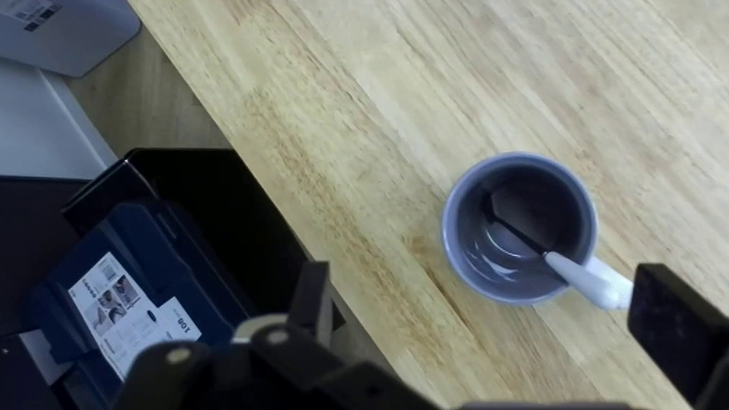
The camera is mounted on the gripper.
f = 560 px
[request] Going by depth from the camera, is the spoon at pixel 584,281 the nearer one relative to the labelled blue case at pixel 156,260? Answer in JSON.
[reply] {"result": true}
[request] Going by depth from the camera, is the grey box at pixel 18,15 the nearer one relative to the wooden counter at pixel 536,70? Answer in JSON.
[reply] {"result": false}
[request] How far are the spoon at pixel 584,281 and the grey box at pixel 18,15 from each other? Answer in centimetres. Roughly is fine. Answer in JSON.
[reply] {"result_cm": 122}
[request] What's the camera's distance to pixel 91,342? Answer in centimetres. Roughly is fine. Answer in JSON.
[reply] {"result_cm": 81}
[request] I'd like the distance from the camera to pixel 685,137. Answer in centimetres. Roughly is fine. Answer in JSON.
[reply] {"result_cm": 39}
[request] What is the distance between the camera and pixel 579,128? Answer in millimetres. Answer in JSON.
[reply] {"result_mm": 415}
